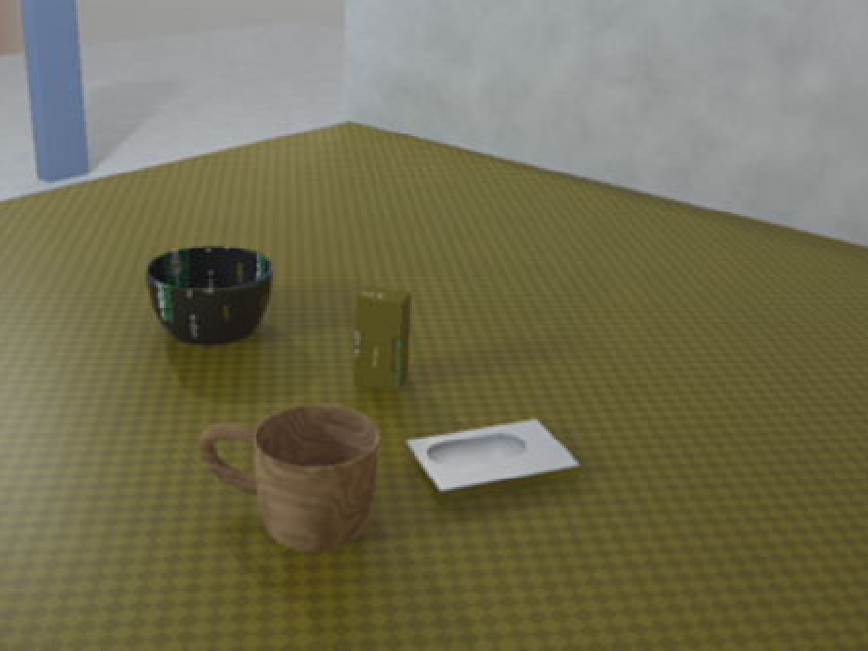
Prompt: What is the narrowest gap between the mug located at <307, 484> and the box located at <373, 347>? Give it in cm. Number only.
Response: 13.7

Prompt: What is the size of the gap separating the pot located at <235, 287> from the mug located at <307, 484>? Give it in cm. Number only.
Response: 19.6

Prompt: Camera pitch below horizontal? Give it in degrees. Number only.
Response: 24

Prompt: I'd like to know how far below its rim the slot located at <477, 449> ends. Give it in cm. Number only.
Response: 0.5

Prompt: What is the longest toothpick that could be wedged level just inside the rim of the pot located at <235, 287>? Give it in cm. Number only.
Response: 9.8

